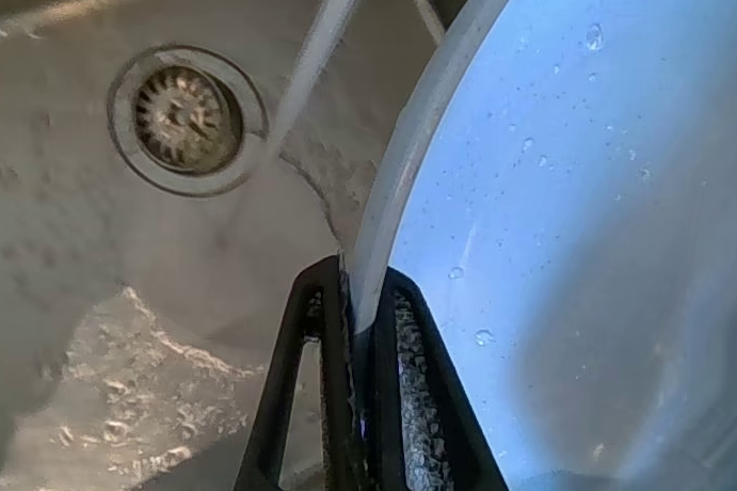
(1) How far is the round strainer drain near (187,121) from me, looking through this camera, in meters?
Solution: 0.517 m
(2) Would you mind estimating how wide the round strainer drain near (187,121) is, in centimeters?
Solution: 11.3 cm
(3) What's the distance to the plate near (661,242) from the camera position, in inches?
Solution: 7.1 in
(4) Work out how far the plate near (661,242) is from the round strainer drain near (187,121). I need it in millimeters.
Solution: 396 mm
